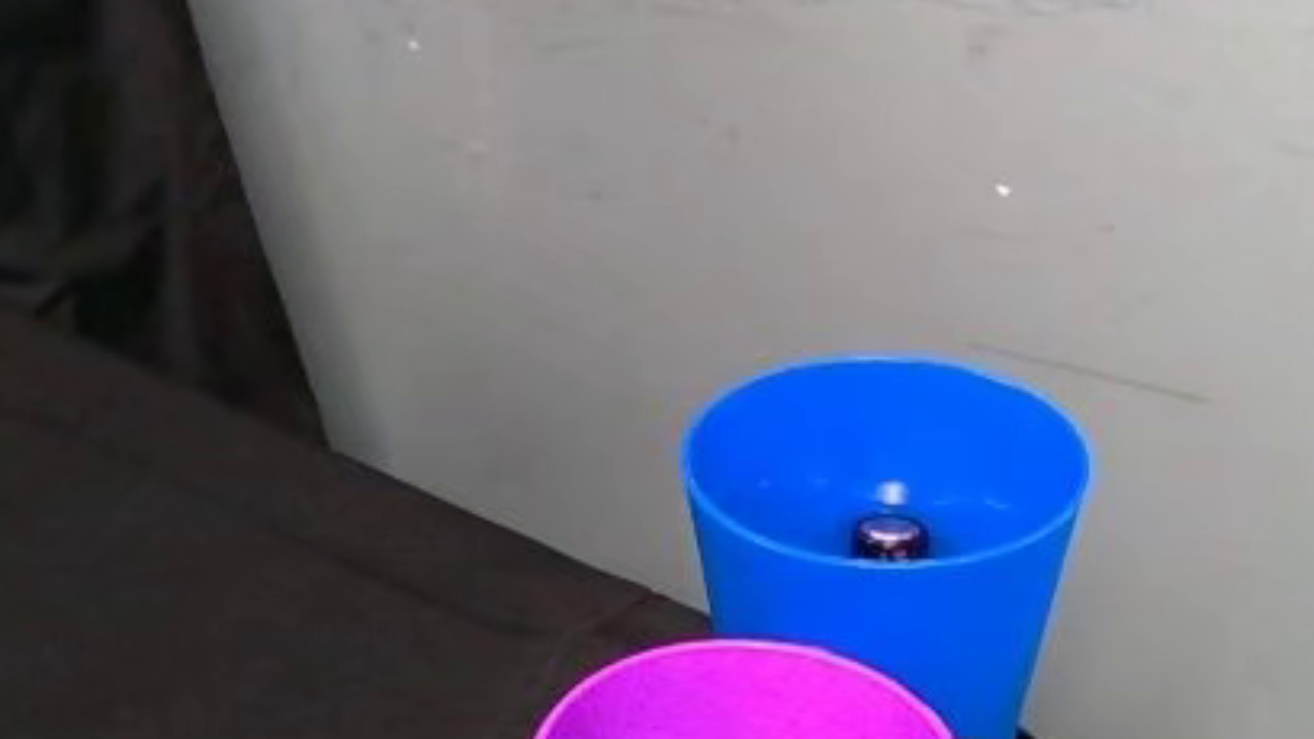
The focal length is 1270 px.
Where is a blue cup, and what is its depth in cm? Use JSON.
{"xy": [820, 448], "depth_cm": 23.0}
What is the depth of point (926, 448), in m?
0.232
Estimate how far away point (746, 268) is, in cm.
74.4
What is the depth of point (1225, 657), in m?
0.670
